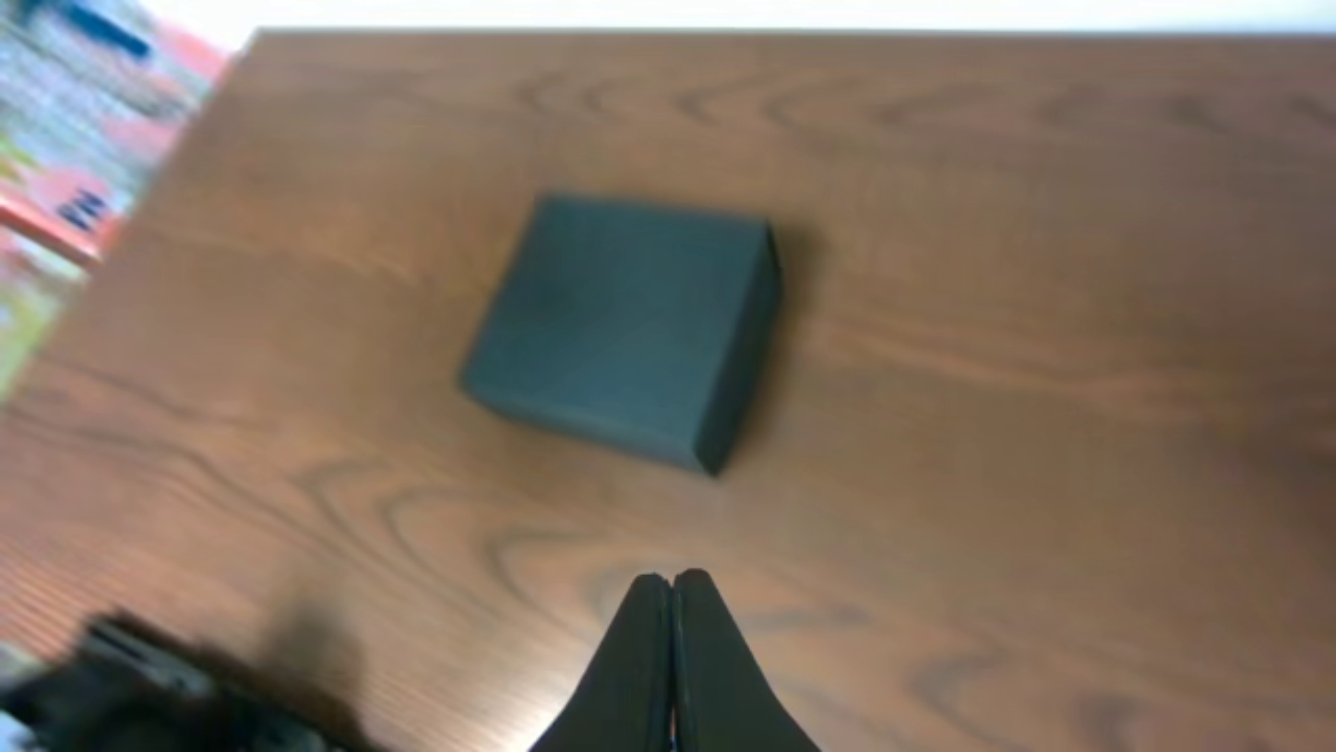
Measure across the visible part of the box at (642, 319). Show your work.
True size ~ 21.3 cm
Endpoints: (503, 280), (762, 354)
Size in the image = sqrt((762 - 503)**2 + (354 - 280)**2) = 269 px
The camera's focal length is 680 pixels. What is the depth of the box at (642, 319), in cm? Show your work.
Distance = focal length * true size / size in the image = 680 * 21.3 / 269 = 53.8 cm
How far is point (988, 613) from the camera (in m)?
0.433
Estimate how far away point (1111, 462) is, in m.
0.448
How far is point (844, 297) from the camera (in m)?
0.550
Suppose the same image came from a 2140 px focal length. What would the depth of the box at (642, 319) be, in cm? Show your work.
Distance = focal length * true size / size in the image = 2140 * 21.3 / 269 = 169.4 cm
